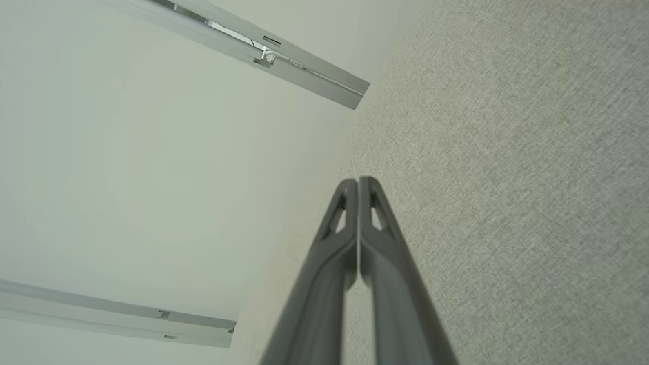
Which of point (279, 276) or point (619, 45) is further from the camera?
point (279, 276)

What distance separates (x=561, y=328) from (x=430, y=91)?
195 mm

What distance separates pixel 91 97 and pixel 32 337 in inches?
29.44

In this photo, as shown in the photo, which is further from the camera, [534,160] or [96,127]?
[96,127]

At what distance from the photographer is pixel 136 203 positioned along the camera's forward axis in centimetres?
93.0

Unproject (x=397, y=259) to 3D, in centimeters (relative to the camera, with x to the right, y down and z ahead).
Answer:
(1.5, 1.6, 7.2)

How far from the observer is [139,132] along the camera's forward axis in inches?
31.43

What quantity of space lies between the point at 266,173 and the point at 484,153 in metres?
0.733

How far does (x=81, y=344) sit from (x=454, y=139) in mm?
1287

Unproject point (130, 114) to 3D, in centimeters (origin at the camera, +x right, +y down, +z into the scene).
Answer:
(-43.2, -15.1, 76.8)

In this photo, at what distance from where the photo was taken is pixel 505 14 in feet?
0.725

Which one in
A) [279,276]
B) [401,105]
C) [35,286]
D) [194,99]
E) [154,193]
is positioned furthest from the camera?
[35,286]

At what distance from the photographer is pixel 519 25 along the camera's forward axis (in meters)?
0.206

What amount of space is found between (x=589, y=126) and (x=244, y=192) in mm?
850

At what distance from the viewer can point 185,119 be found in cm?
78.1

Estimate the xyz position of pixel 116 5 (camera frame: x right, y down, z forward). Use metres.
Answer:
(-0.389, -0.331, 0.625)

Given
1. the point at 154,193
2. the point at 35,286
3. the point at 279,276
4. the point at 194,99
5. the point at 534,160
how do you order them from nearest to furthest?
the point at 534,160
the point at 279,276
the point at 194,99
the point at 154,193
the point at 35,286

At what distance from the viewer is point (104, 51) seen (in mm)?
678

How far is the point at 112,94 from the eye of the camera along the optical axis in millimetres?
734

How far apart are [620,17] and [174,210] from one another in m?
0.985

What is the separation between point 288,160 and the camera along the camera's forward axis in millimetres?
870

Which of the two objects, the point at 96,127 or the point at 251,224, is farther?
the point at 251,224

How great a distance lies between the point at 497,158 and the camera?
19.3 centimetres
